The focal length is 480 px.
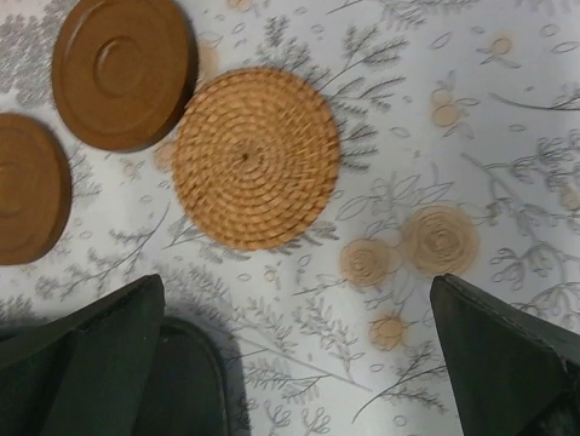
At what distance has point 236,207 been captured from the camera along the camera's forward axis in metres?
0.281

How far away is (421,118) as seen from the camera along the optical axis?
0.248 meters

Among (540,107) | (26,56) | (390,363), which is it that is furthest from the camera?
(26,56)

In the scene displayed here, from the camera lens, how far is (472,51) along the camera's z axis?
239mm

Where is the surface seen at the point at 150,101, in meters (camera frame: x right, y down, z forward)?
(-0.086, -0.072, 0.296)

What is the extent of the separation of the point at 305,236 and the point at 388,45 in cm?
11.3

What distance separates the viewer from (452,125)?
242 millimetres

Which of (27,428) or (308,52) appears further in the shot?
(308,52)

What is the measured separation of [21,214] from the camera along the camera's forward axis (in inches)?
13.31

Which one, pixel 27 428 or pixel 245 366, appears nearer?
pixel 27 428

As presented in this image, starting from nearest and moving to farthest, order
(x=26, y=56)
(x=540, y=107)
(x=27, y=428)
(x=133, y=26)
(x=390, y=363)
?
1. (x=27, y=428)
2. (x=540, y=107)
3. (x=390, y=363)
4. (x=133, y=26)
5. (x=26, y=56)

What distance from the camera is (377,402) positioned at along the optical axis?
0.255m

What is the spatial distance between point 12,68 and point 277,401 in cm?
30.2

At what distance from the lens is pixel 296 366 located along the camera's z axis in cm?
27.2

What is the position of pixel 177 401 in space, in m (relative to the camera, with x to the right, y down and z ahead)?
(-0.071, 0.116, 0.298)

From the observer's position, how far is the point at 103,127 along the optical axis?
310 mm

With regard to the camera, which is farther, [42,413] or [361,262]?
[361,262]

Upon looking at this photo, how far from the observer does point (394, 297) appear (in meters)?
0.252

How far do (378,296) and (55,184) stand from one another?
227 mm

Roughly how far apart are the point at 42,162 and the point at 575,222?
0.326 meters

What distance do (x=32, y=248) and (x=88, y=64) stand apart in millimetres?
132

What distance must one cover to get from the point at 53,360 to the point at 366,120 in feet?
0.684

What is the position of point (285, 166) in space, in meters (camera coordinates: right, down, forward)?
(-0.003, -0.029, 0.269)
